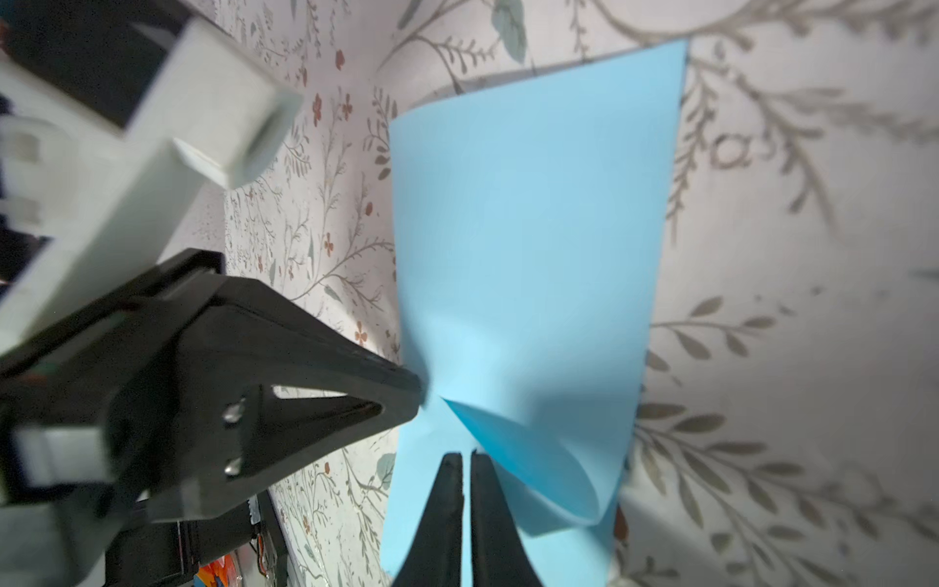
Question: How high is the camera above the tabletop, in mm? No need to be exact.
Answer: 79 mm

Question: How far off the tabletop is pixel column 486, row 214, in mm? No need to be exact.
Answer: 0 mm

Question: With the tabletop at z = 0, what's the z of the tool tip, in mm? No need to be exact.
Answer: 19 mm

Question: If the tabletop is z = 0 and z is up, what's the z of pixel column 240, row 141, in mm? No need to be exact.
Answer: 62 mm

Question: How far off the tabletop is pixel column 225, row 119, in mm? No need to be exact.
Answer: 65 mm

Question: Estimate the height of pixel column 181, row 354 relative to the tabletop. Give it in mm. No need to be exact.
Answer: 76 mm

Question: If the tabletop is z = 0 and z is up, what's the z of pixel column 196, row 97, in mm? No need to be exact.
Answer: 70 mm

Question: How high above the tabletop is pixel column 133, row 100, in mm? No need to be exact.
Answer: 81 mm

